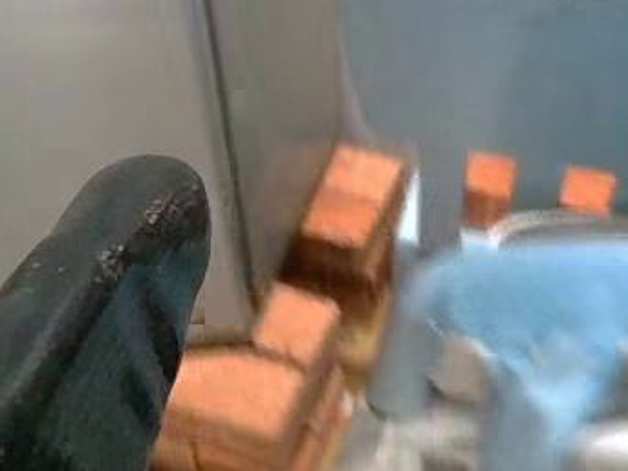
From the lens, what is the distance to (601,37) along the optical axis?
53.2 centimetres

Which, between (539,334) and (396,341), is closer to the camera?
(539,334)

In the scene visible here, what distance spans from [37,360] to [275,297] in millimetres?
830

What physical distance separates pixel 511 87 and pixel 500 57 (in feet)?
0.099

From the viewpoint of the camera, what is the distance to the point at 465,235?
2.514 feet

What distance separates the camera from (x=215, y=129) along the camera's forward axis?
0.653 m

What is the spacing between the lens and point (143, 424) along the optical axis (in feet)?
0.271

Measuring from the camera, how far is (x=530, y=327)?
294 mm

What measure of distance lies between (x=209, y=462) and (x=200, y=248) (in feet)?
2.638

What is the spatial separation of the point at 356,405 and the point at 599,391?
0.767m

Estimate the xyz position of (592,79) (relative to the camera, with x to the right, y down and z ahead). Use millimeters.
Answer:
(220, -123, 560)

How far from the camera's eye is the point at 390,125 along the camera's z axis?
65.9cm

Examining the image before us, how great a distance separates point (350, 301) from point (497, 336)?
0.718 meters

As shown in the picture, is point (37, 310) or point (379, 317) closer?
point (37, 310)

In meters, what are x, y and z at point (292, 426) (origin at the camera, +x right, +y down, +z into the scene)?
(-0.022, 0.201, 0.814)

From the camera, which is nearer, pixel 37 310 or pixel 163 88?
pixel 37 310

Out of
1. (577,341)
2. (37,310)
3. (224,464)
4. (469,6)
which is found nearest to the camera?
(37,310)

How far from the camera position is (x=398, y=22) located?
1.870 ft

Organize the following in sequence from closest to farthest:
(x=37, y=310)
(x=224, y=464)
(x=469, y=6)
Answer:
(x=37, y=310) → (x=469, y=6) → (x=224, y=464)

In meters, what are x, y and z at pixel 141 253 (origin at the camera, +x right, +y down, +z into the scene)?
(-0.018, 0.002, 0.081)

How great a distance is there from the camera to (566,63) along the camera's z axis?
1.822 feet

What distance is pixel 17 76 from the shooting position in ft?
2.128

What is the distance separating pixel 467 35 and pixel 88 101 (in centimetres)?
33.1
